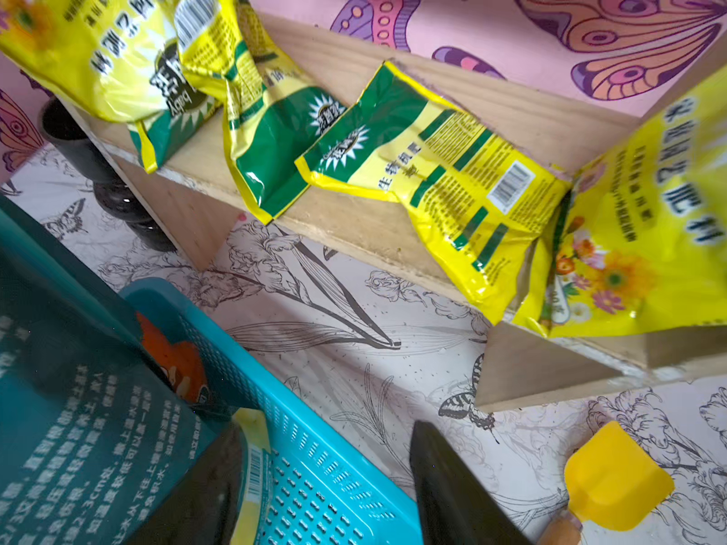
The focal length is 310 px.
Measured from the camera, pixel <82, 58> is 151 mm away.
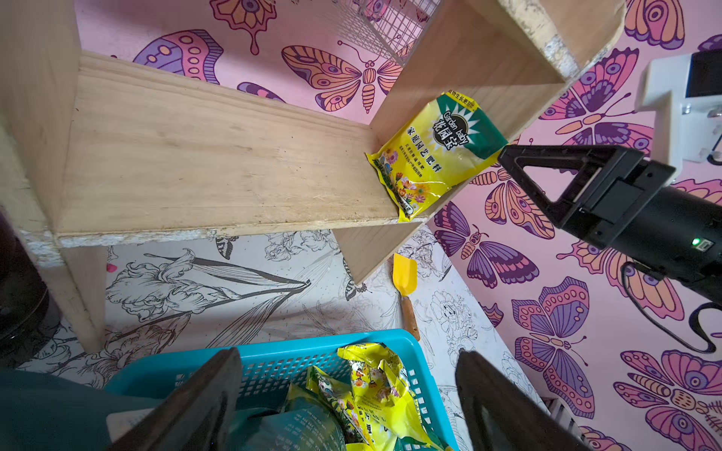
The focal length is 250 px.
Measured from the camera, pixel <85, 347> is 261 mm away.
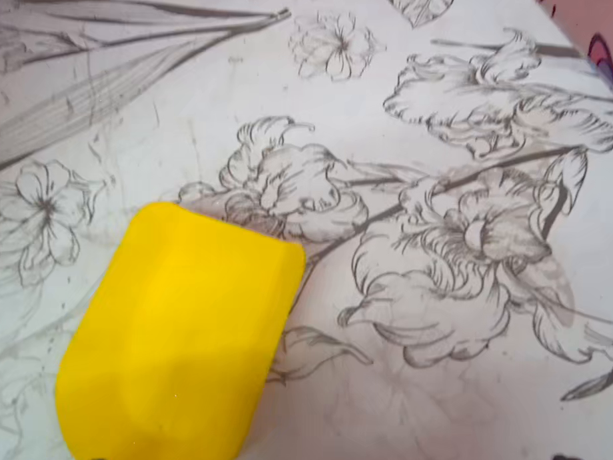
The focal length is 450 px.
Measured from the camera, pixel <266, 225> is 197 mm away.
